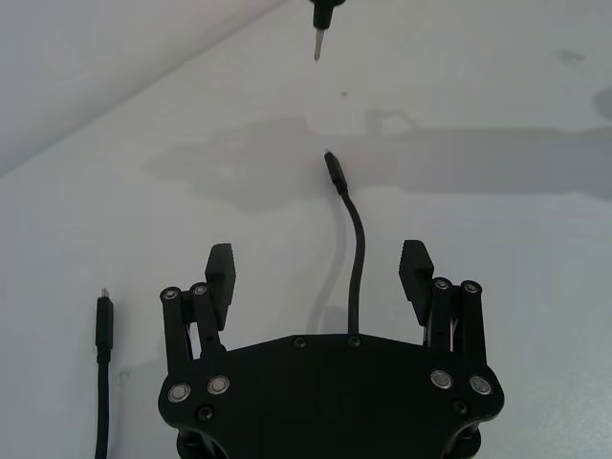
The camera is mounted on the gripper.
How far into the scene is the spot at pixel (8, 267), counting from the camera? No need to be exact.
about 30cm
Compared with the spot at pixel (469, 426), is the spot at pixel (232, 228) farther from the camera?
yes
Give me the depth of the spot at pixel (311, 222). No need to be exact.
about 26cm
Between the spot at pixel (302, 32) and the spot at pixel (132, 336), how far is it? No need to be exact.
about 34cm
